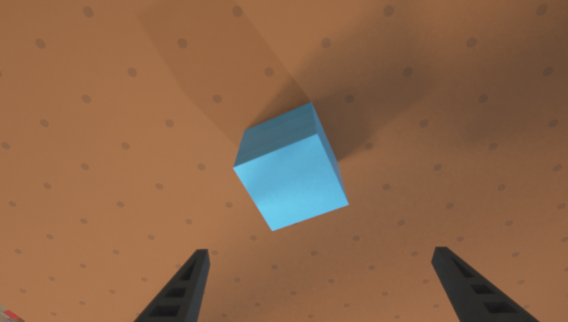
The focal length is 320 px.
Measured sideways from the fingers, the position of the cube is 1.3 cm left.
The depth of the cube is 14.9 cm.
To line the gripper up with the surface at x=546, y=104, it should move 13.0 cm right and 4.3 cm up.
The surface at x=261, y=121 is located 8.5 cm from the end effector's fingertips.
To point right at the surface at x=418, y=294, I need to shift 9.2 cm right and 11.6 cm down.
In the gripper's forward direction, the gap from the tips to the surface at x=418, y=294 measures 7.3 cm.
